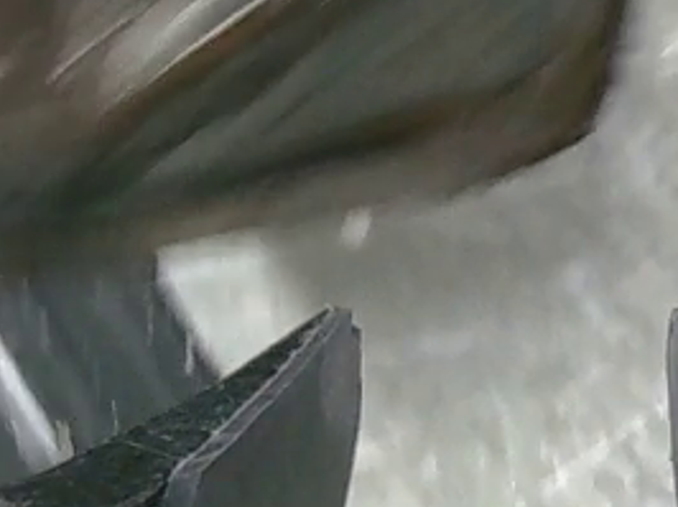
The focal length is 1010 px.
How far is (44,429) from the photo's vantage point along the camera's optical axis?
402 mm

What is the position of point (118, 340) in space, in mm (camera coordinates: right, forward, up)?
(-79, 396, -32)

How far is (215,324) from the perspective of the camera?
0.387 m

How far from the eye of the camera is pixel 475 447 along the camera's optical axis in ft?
1.196

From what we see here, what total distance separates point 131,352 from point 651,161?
0.204 metres

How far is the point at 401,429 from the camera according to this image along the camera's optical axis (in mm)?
371

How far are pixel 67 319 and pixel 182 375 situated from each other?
0.048 meters

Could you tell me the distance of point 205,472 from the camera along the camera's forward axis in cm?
9.2

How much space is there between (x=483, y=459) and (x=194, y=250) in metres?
0.131

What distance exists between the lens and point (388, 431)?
372 millimetres

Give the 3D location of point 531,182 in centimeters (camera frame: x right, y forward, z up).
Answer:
(6.9, 35.7, 2.6)

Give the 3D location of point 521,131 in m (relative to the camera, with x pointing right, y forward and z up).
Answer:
(0.065, 0.356, 0.044)

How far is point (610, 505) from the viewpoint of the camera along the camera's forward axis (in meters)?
0.353

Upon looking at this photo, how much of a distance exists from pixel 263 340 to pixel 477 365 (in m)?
0.080

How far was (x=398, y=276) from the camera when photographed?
1.213 feet

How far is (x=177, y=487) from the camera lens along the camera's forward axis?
0.088 meters

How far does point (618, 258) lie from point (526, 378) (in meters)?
0.055

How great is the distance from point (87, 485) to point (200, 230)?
11.82 inches
